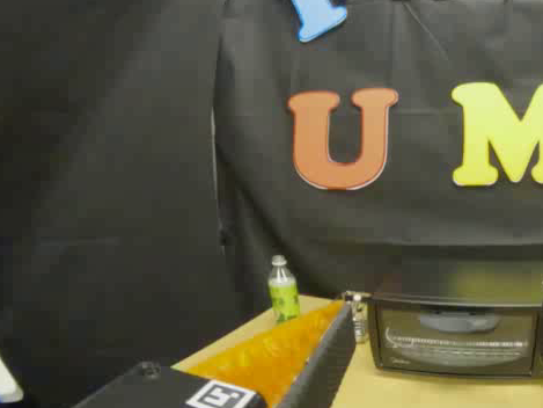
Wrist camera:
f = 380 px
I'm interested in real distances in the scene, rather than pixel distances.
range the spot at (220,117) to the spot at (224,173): 19.4 cm
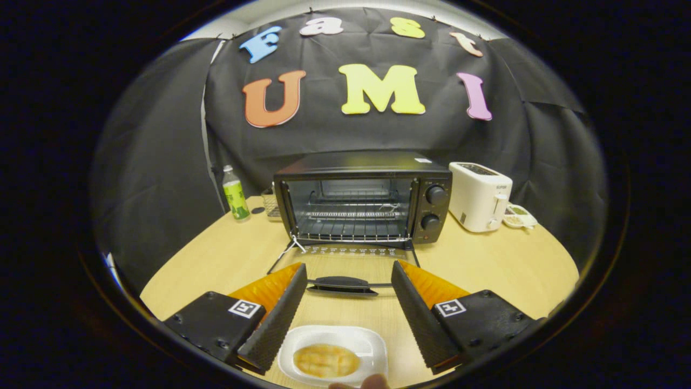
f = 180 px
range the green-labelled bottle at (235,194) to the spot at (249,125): 41.9 cm
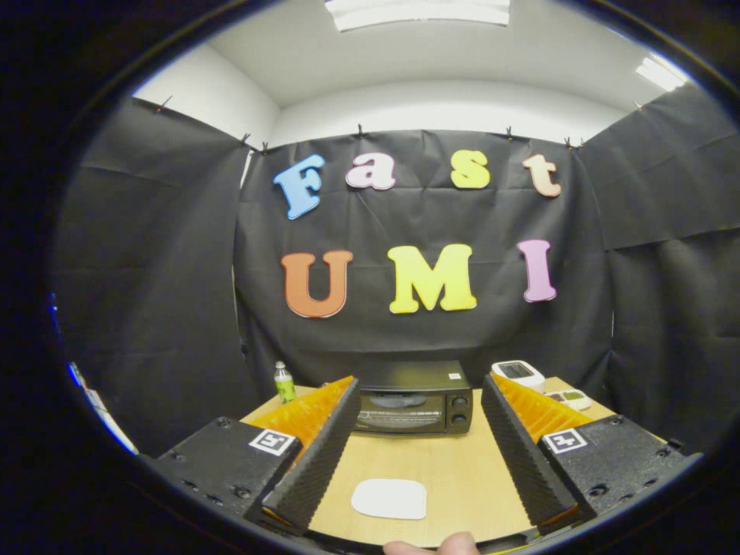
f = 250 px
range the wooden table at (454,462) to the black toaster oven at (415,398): 21.6 cm
